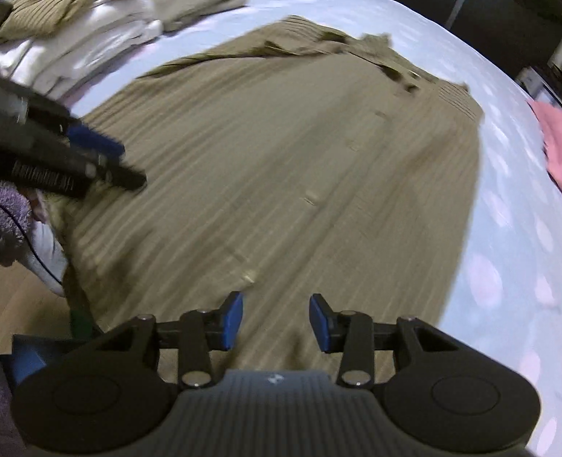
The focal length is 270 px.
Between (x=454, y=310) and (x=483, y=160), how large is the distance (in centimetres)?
30.1

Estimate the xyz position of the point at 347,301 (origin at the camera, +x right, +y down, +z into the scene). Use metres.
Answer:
(0.055, 0.060, 0.215)

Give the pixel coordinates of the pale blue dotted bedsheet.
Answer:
[518,216]

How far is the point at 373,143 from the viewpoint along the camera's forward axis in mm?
310

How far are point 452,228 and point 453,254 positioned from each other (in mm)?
35

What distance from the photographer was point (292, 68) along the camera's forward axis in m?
0.36

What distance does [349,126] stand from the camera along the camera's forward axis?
12.46 inches

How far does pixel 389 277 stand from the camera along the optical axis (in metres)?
0.23

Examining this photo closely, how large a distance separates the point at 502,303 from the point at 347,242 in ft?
0.75

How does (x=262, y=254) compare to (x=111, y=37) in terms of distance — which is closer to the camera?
(x=262, y=254)

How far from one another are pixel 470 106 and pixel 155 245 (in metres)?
0.54

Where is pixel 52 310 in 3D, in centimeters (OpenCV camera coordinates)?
(-65.1, 22.6, 54.1)

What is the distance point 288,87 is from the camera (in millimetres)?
332

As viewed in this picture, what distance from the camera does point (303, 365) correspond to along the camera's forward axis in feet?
0.61

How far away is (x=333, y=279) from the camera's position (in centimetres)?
22.2

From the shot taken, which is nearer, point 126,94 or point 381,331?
point 381,331

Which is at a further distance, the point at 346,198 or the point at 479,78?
the point at 479,78

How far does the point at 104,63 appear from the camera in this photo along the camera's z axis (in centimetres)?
30.1
